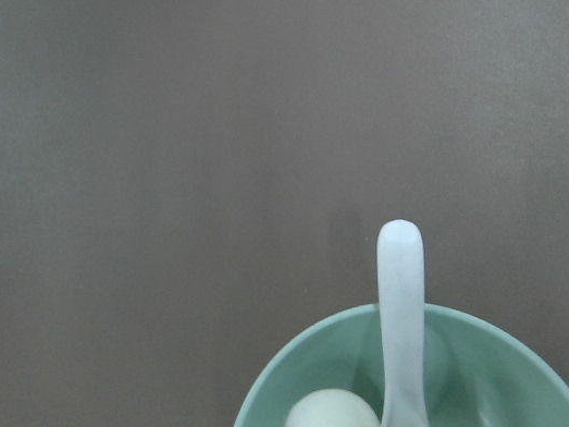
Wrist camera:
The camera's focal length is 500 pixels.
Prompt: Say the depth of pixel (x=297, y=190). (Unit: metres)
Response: around 0.277 m

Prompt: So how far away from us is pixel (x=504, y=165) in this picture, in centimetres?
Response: around 25.4 cm

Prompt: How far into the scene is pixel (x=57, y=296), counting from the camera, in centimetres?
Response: around 29.2 cm

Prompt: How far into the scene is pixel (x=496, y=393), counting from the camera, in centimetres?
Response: around 20.2 cm

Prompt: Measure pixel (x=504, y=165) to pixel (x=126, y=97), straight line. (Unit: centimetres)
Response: around 23.0 cm

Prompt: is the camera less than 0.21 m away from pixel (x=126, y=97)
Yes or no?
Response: no

